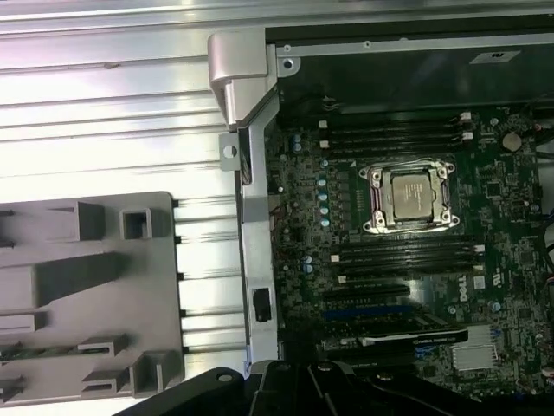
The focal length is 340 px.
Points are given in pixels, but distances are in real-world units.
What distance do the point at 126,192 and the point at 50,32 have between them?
20.0cm

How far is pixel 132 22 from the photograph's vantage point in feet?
1.24

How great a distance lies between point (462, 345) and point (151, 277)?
1.085 feet

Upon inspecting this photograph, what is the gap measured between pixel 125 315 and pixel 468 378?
0.36 m

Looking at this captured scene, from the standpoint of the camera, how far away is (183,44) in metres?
0.38

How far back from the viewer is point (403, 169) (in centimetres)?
35.4

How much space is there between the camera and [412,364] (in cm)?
35.2

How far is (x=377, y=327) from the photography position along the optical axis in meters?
0.30

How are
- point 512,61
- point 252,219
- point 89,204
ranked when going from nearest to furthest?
point 252,219
point 512,61
point 89,204

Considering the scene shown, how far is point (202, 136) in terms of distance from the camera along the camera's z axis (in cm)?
37.6

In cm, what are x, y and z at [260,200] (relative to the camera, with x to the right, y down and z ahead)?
(-0.9, -0.8, 21.8)

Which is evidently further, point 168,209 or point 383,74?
point 168,209

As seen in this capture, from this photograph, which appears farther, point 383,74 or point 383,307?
point 383,307

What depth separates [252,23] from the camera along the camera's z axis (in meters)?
0.38

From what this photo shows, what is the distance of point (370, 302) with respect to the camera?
354mm

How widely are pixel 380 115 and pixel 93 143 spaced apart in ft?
1.02

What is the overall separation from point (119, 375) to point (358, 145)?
0.34 m

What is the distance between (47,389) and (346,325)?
0.32m

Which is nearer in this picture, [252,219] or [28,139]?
[252,219]

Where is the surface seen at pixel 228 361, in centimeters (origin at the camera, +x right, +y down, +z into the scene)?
(-5.1, 16.0, 36.7)

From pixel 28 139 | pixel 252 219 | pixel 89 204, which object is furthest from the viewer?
pixel 28 139

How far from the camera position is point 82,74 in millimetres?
377

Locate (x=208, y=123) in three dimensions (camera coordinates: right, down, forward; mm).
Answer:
(-74, -98, 377)
